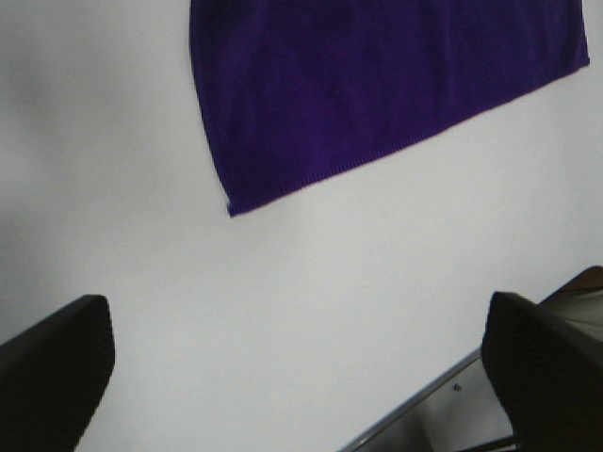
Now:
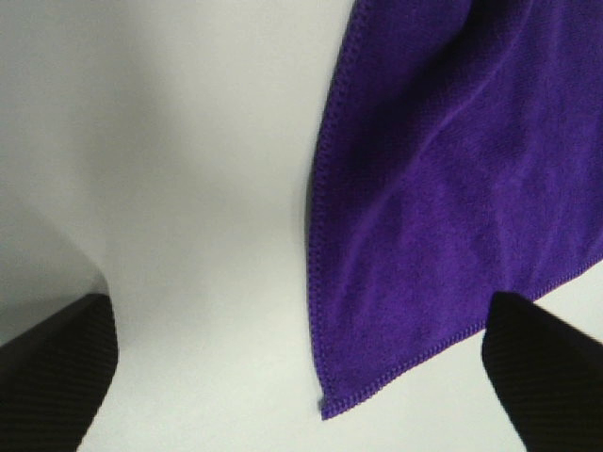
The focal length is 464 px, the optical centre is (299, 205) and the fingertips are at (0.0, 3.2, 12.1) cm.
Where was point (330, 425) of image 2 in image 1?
[237, 222]
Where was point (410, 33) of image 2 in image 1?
out of view
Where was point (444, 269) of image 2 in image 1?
[309, 114]
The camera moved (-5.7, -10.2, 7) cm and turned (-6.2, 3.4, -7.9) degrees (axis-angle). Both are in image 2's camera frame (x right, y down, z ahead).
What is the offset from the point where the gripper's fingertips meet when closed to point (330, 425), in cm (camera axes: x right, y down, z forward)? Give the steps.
Match in image 1: (237, 222)
Lens distortion: small
Corrected for the turn = (237, 222) rotated by (6.2, -3.4, 7.9) degrees = (210, 161)
Parallax in y = 161 − 425 = -264 px
Pixels from centre = 161 − 205 = -44 px
Depth = (focal length × move down − pixels from centre × move ahead) / parallax = (464 × (-10.2) − (-44) × 7) / (-264) = (-4732.8 − (-308)) / (-264) = -4424.8 / (-264) = 16.8 cm
Right of the camera = (x − centre x) × depth / focal length = (330 − 299) × 16.8 / 464 = 1.1 cm
Down from the camera = (y − centre y) × depth / focal length = (425 − 205) × 16.8 / 464 = 8.0 cm
From the fingertips = (right, down, depth) − fingertips = (1.1, 8.0, 16.8) − (0.0, 3.2, 12.1) = (1.1, 4.8, 4.7) cm
Between the fingers? no
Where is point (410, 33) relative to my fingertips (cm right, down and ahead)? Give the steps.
Match in image 1: out of view, so can't triangulate
Depth ≈ 13.9 cm
Right of the camera = (x − centre x) × depth / focal length = (410 − 299) × 13.9 / 464 = 3.3 cm
Down from the camera = (y − centre y) × depth / focal length = (33 − 205) × 13.9 / 464 = -5.2 cm
From the fingertips = (right, down, depth) − fingertips = (3.3, -5.2, 13.9) − (0.0, 3.2, 12.1) = (3.3, -8.4, 1.8) cm
Between the fingers? no
